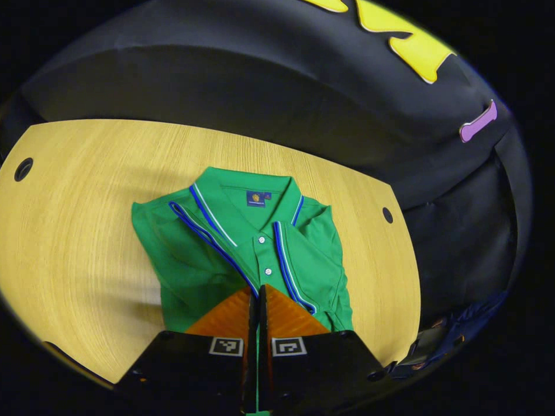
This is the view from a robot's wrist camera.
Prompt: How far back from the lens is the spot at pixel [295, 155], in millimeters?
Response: approx. 363 mm

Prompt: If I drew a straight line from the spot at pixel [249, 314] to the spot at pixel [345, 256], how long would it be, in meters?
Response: approx. 0.243 m

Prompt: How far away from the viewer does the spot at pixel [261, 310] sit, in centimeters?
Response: approx. 10.1 cm

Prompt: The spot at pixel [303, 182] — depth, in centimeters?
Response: approx. 33.3 cm

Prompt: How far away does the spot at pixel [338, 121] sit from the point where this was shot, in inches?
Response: approx. 12.0 in

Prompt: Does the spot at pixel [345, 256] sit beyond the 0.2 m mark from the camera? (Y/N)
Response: Y

